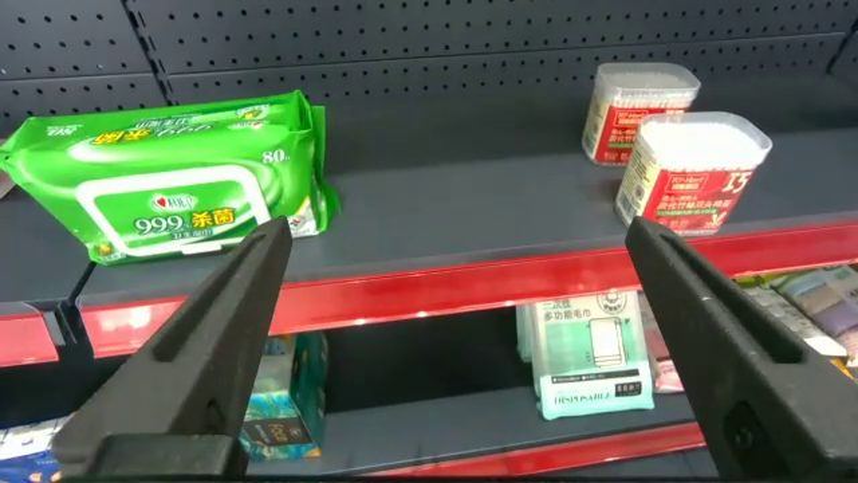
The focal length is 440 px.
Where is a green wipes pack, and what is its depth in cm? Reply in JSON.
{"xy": [162, 180], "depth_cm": 29.2}
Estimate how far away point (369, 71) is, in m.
0.53
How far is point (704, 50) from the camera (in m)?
0.57
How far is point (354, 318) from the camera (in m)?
0.34
